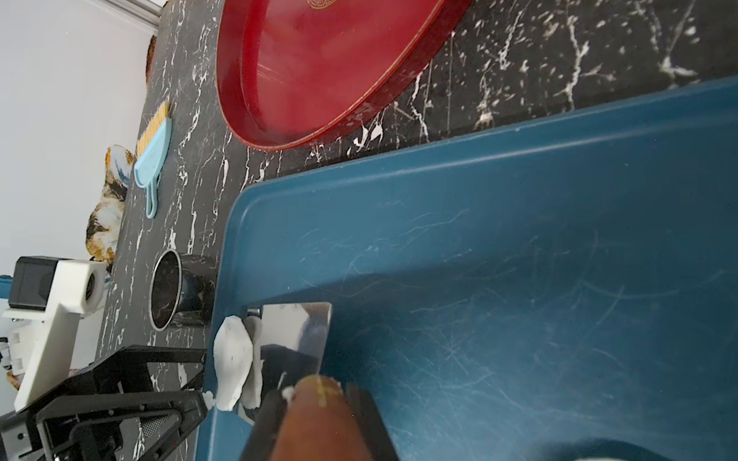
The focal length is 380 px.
Tell me the distance from the camera to the round metal cutter seen at x=165, y=289. I need it in mm. Digits only.

358

Tell me the distance from the camera to the point at x=115, y=398. I need it in mm. Digits only.

210

Tell me the distance from the camera to the point at x=248, y=205. I need it in mm. Digits only.

317

Tell me the distance from the camera to the point at x=447, y=396. I need it in mm. Digits only.

178

